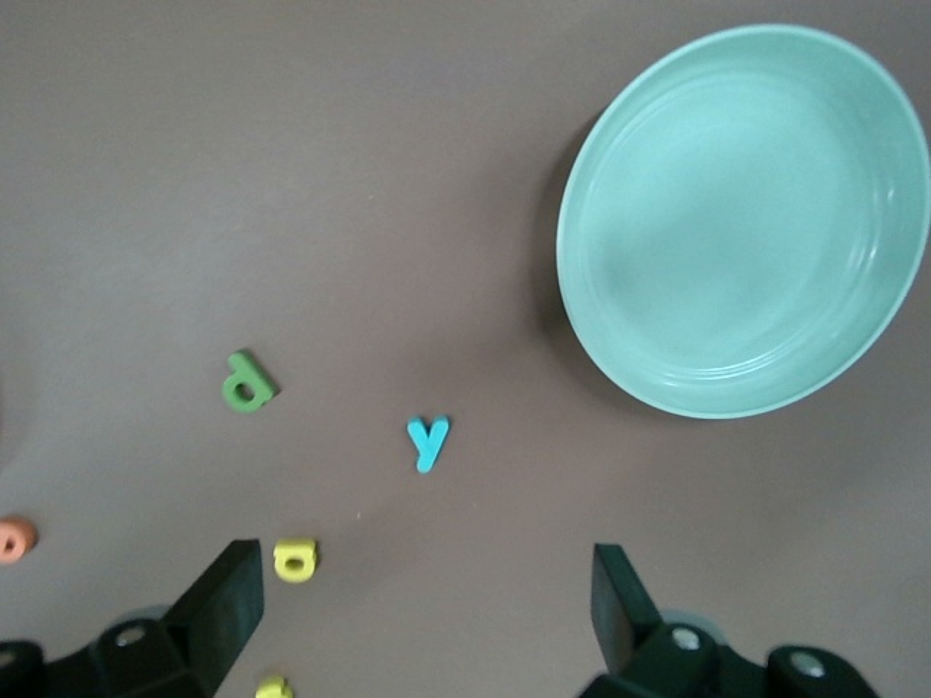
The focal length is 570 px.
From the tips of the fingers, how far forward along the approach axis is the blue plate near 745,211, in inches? For the fingertips to be even with the blue plate near 745,211, the arm must advance 6.1 in.
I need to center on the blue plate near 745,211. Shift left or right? Aligning the TCP with the blue plate near 745,211 requires a shift to the right.
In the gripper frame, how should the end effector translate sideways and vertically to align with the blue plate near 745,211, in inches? To line the gripper up with the blue plate near 745,211 in its own frame, it should move 6.4 in to the right and 4.7 in up.
